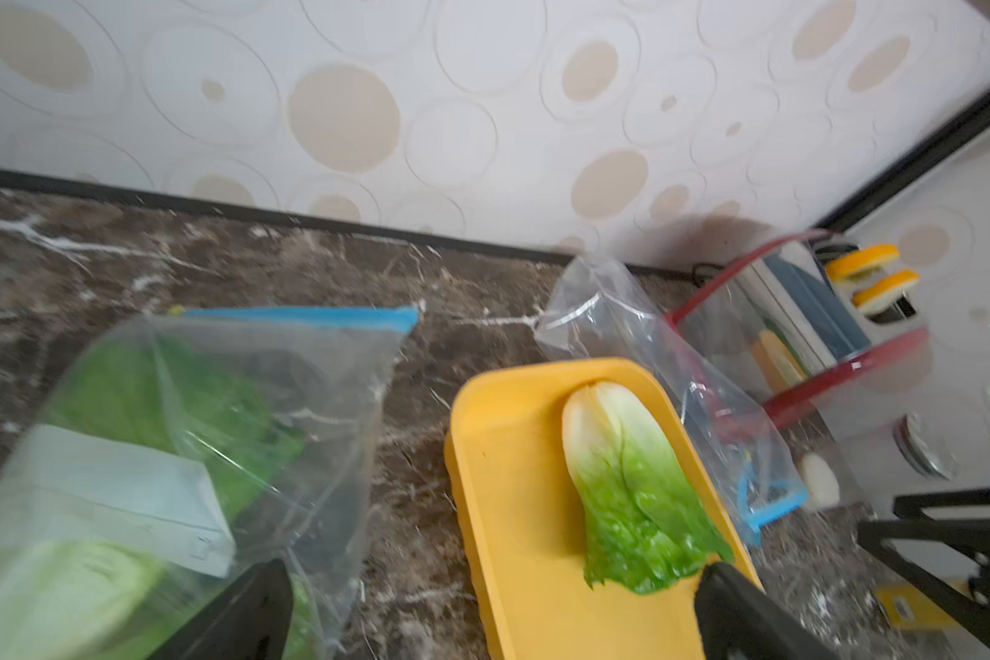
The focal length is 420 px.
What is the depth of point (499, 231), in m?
0.586
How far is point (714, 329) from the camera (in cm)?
53.0
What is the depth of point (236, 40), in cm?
34.3
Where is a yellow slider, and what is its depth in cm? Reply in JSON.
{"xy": [852, 265], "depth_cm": 45.6}
